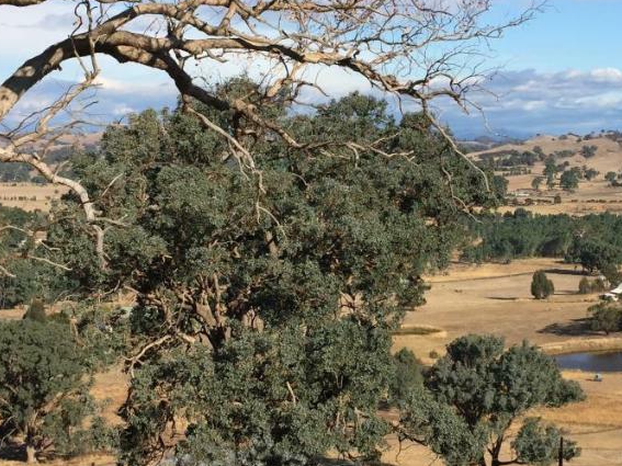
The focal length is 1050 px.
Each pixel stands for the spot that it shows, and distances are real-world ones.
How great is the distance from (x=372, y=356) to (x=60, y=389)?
22074 millimetres

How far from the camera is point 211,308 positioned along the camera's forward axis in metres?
15.4

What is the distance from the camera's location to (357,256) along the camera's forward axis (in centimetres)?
1497

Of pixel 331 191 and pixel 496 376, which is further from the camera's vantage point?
pixel 496 376

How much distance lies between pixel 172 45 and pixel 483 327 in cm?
4861

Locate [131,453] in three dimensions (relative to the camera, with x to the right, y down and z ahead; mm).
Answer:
(-2556, 3148, 15415)

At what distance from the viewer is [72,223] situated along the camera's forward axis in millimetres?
12069

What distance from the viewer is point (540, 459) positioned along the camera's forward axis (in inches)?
953

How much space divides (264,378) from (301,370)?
0.49m

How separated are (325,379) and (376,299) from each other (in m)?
4.59

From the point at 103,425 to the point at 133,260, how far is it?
3.77 m

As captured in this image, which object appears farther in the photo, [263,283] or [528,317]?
[528,317]

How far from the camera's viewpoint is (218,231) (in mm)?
14233

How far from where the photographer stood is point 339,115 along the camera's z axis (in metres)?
20.3

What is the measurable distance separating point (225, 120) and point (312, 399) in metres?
3.43

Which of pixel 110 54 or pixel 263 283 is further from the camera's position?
pixel 263 283

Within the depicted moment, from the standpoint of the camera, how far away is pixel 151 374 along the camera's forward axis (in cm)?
1421

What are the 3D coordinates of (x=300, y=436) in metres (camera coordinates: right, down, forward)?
(-0.11, 2.19, 11.44)

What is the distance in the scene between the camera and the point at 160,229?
46.5 ft

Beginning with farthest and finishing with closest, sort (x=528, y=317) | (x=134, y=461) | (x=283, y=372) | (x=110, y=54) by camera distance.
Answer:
(x=528, y=317), (x=134, y=461), (x=283, y=372), (x=110, y=54)

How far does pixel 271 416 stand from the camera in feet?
40.1

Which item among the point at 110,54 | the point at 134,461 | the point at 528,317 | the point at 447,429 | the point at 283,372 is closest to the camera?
the point at 110,54

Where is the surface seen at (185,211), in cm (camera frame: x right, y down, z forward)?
(-160, -29, 1368)
